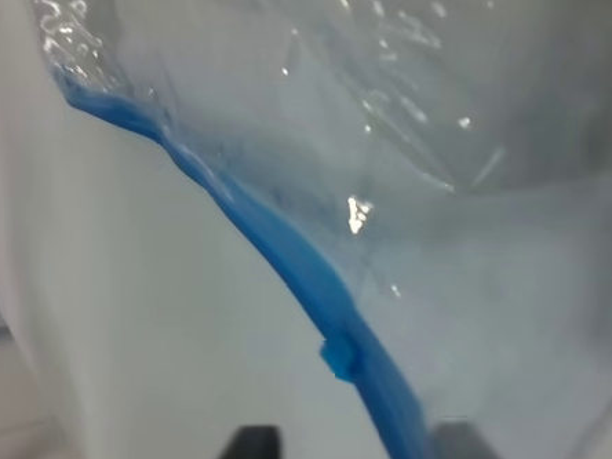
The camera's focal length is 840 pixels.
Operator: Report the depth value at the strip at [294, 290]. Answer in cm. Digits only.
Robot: 22.6
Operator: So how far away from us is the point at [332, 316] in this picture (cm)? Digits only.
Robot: 21.0
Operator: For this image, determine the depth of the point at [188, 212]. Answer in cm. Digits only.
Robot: 28.7
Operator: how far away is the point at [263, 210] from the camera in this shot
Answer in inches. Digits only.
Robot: 9.2
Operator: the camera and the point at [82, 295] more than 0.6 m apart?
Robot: No
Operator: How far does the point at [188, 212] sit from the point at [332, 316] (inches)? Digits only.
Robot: 3.7
